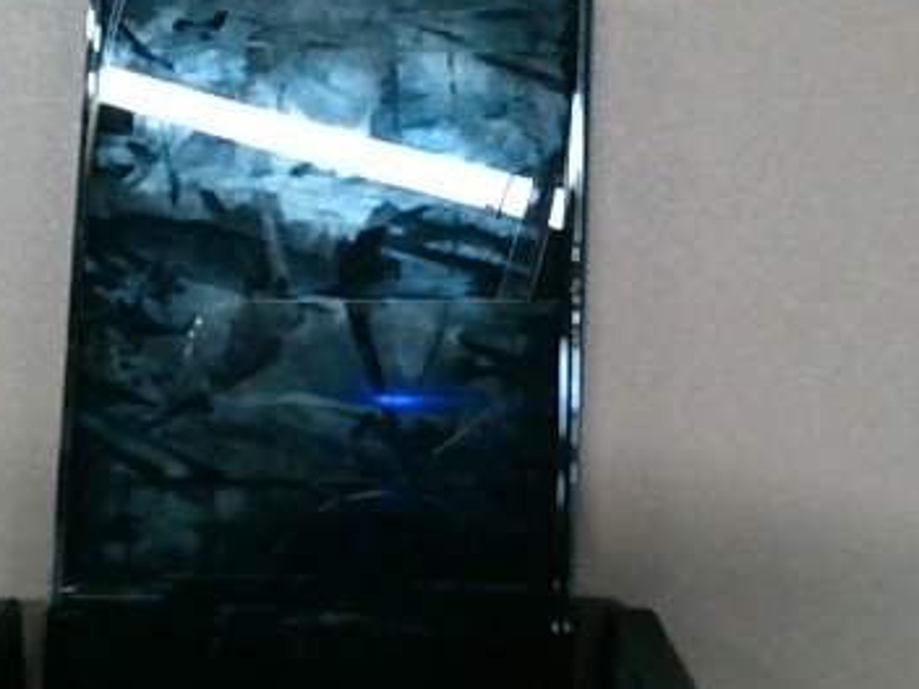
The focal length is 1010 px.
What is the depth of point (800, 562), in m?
0.147
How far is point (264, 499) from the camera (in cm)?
13.9
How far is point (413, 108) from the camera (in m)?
0.144
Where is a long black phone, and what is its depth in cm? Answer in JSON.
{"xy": [319, 340], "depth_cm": 14.1}
